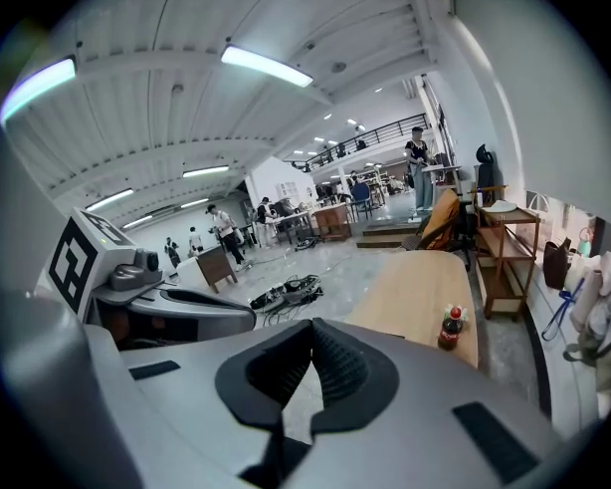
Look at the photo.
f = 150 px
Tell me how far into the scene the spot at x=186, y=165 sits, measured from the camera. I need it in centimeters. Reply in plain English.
Measured from the camera, the spot at x=186, y=165 is 307.1 centimeters away.

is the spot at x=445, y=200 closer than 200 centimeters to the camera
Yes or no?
yes

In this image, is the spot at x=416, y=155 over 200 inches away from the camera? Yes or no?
no

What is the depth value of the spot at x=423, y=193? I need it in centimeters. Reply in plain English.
Seen from the camera, the spot at x=423, y=193 lies at a depth of 237.8 centimeters.

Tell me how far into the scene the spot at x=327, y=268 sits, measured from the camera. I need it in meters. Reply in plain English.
The z-distance from the camera to the spot at x=327, y=268 is 2.221 meters.

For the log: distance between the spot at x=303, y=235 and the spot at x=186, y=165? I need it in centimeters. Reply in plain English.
Measured in 3D, the distance from the spot at x=303, y=235 to the spot at x=186, y=165 is 364.9 centimeters.

